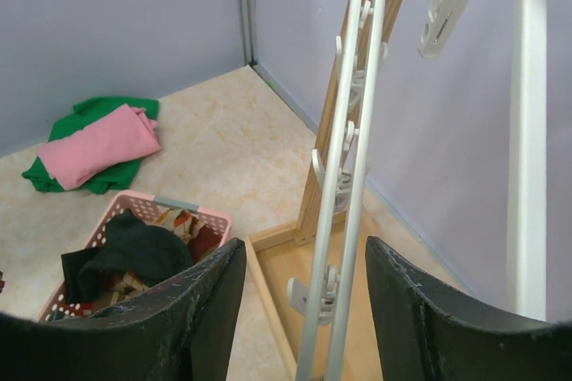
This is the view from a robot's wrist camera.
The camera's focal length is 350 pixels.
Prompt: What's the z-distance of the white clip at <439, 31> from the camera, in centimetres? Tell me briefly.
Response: Depth: 23cm.

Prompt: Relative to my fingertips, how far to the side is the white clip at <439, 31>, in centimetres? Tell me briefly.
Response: 9cm to the right, more or less.

